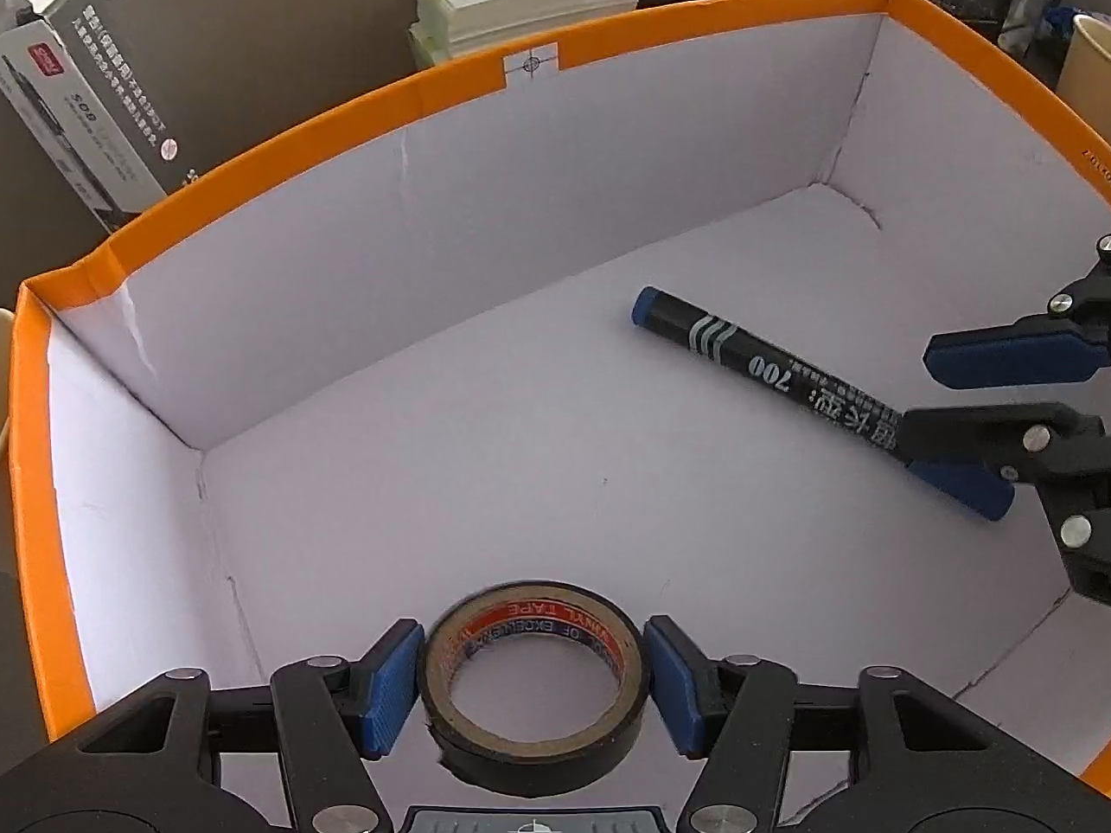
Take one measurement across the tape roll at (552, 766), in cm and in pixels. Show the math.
Real span ≈ 4.7 cm
Edges: (419, 689), (648, 689)
Span in the image = 648 − 419 = 229 px
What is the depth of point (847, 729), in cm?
8.8
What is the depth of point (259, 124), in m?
0.263
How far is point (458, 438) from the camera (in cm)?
20.7
